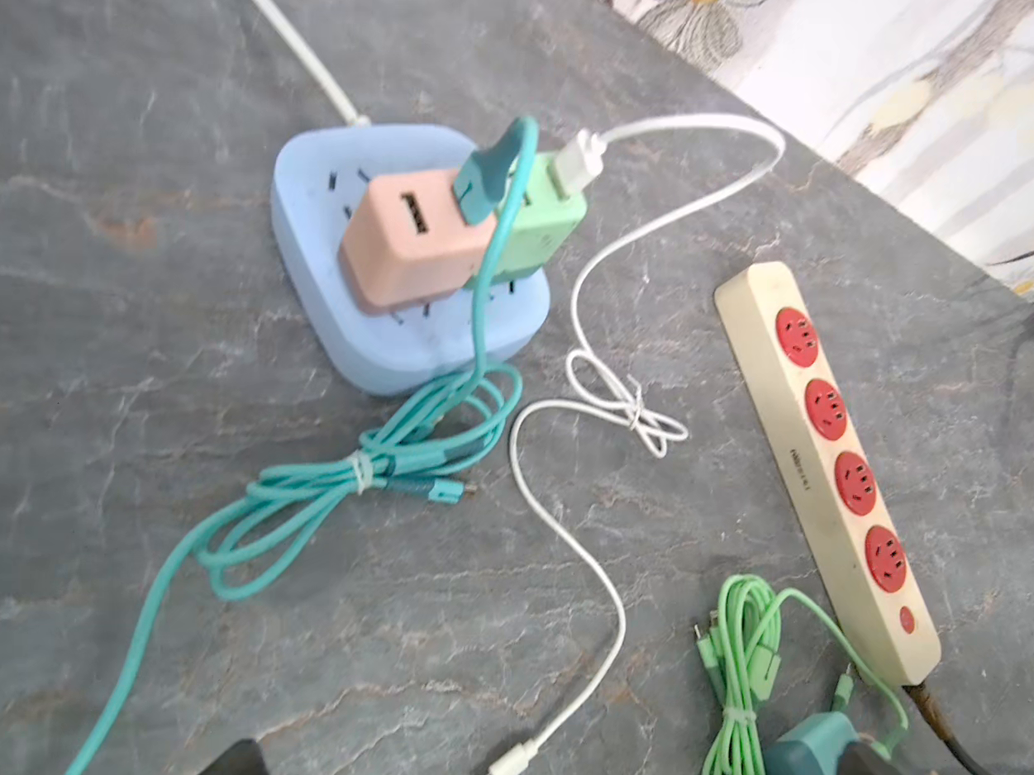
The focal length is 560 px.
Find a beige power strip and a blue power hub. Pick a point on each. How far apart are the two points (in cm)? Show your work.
Beige power strip: at (828, 461), depth ≈ 32.3 cm
Blue power hub: at (409, 339), depth ≈ 20.5 cm
Difference in the image plane ≈ 21.7 cm
Depth difference = 32.3 - 20.5 = 11.8 cm
Total distance = √(difference in the image plane² + depth difference²) = √(21.7² + 11.8²) = 24.7 cm
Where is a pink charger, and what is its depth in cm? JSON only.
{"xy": [409, 238], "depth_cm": 16.5}
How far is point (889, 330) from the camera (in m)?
0.462
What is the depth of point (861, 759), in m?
0.087
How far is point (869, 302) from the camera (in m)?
0.455
